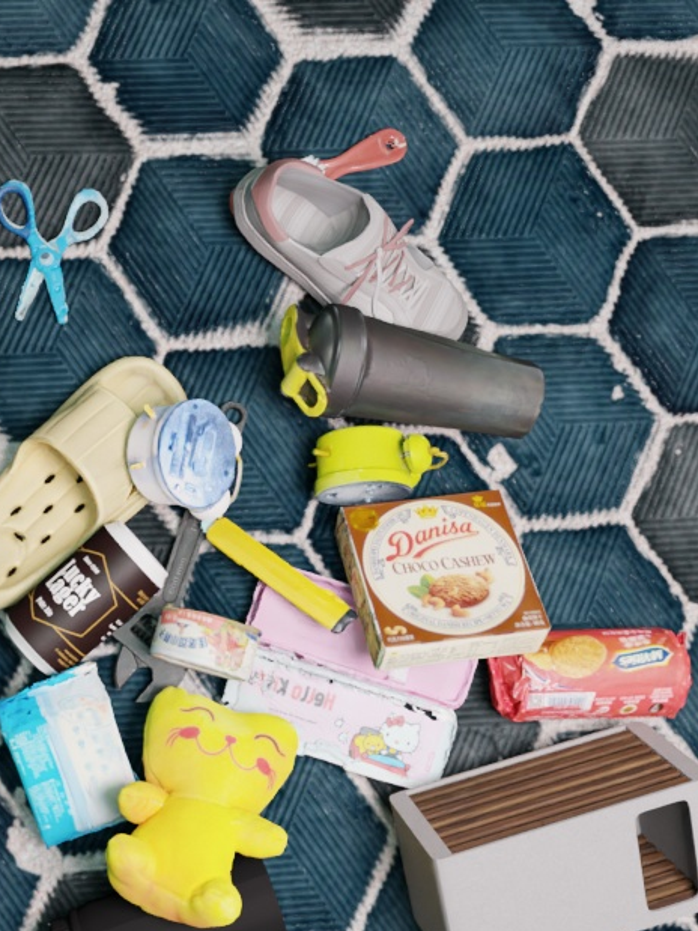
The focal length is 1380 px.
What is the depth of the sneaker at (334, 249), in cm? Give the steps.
Edge pixels: (249, 171), (454, 340)
True size parallel to the image plane ≈ 22.5 cm
Size in the image = √((454 − 249)² + (340 − 171)²) = 266 px
Depth = focal length × true size / size in the image = 1380 × 22.5 / 266 = 116.7 cm
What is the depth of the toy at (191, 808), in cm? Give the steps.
Edge pixels: (230, 708), (168, 921)
True size parallel to the image plane ≈ 17.6 cm
Size in the image = √((230 − 168)² + (921 − 708)²) = 222 px
Depth = focal length × true size / size in the image = 1380 × 17.6 / 222 = 109.4 cm
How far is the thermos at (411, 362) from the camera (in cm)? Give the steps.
Edge pixels: (281, 356), (545, 384)
True size parallel to the image plane ≈ 22.5 cm
Size in the image = √((545 − 281)² + (384 − 356)²) = 265 px
Depth = focal length × true size / size in the image = 1380 × 22.5 / 265 = 117.2 cm
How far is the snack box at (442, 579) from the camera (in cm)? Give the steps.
Edge pixels: (352, 596), (532, 574)
True size parallel to the image plane ≈ 15.1 cm
Size in the image = √((532 − 352)² + (596 − 574)²) = 181 px
Depth = focal length × true size / size in the image = 1380 × 15.1 / 181 = 115.1 cm
